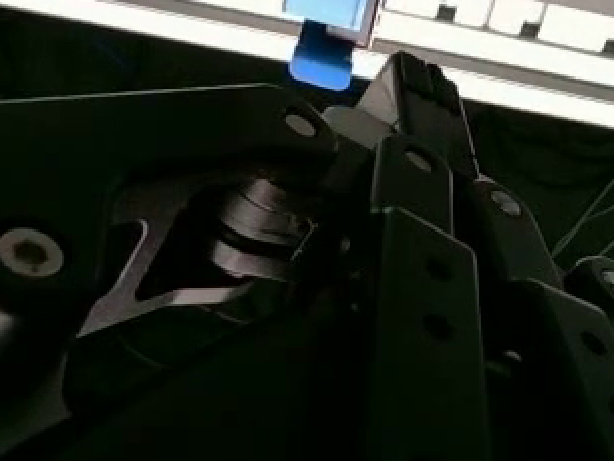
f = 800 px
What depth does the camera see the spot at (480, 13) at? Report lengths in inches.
14 in.
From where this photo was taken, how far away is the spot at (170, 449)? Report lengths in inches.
3 in.
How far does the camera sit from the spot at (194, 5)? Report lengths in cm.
37 cm.
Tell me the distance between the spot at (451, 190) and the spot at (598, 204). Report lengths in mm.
1375 mm.
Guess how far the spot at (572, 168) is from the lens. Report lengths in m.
1.36 m.
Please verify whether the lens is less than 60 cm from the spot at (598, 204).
No.
